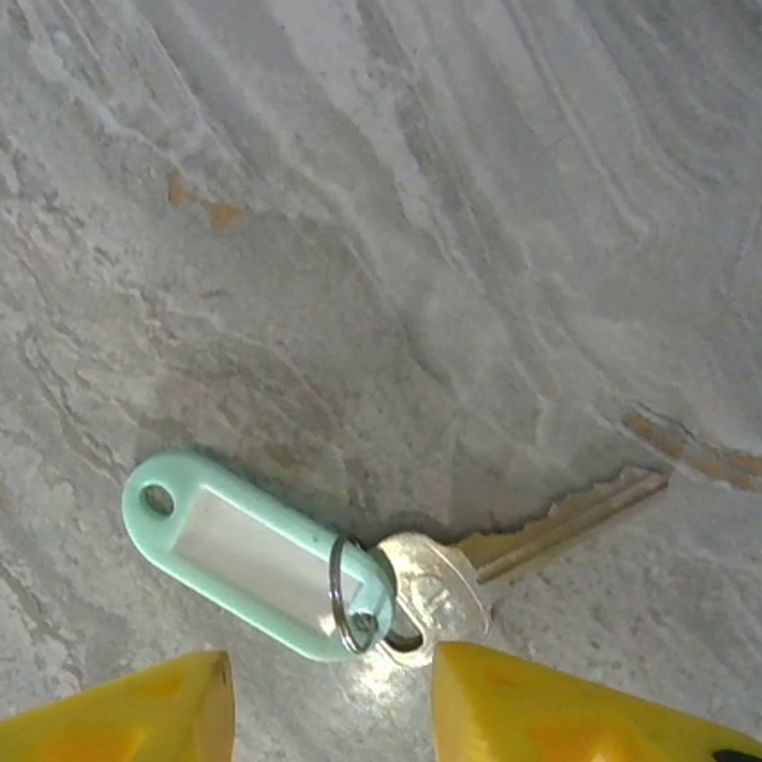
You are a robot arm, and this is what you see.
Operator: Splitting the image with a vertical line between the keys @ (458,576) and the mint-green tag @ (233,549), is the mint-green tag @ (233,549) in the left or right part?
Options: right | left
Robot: left
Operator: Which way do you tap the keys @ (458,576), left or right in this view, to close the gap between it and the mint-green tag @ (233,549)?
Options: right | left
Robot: left
